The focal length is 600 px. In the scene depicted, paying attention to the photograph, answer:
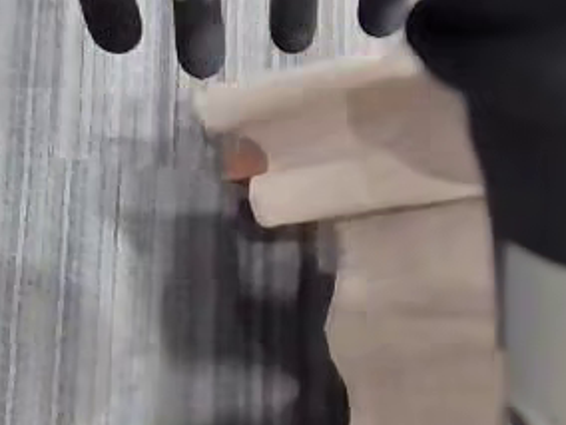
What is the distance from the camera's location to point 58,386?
0.57 metres

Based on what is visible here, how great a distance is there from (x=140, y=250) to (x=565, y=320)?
559mm

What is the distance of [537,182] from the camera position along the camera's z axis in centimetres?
7.1

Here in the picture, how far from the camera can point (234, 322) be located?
25.50 inches

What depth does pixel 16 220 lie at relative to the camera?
56.2 cm

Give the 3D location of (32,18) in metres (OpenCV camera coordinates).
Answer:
(-0.249, -0.193, 0.573)

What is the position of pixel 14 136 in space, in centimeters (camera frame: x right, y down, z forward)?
(-25.6, -7.3, 56.3)

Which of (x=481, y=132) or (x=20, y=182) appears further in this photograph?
(x=20, y=182)

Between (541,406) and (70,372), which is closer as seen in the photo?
(541,406)

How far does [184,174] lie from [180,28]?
18.69 inches

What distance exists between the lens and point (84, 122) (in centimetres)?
59.2

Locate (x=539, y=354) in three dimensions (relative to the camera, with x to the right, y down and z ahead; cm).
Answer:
(3.5, 1.9, 8.7)

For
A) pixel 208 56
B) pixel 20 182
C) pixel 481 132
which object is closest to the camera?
pixel 481 132

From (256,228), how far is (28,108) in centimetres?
26.5

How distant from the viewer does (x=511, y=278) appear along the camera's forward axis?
0.08m

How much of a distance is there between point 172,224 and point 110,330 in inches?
4.63

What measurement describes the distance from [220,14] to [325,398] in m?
0.59

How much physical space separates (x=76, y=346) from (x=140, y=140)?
207 millimetres

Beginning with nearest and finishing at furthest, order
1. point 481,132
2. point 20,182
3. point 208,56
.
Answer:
point 481,132 → point 208,56 → point 20,182

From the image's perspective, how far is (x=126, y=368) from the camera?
59.9cm

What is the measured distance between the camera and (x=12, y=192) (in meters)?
0.56

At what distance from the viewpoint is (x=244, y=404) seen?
64.7 cm
